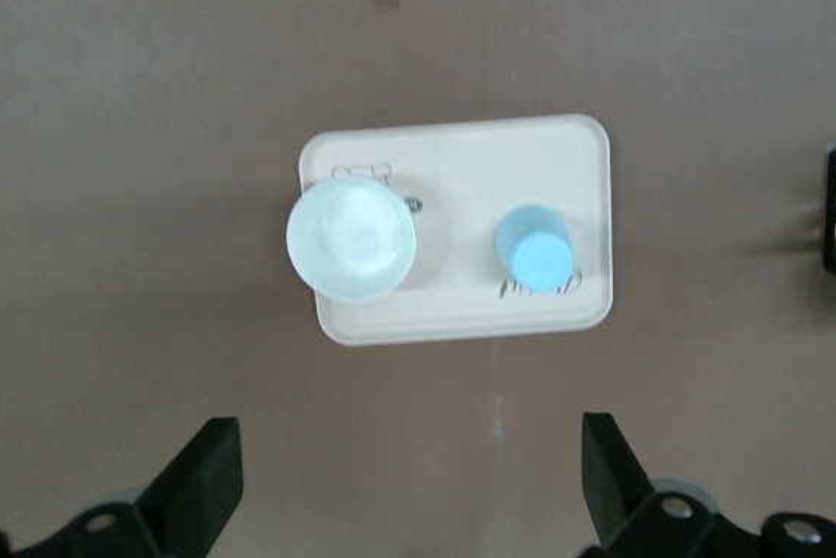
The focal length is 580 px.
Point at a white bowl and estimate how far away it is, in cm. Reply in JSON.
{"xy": [351, 234], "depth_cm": 56.9}
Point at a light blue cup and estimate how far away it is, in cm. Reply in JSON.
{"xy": [533, 246], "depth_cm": 49.9}
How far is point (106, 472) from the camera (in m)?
0.636
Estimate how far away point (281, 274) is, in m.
0.593
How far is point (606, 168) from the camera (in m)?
0.571
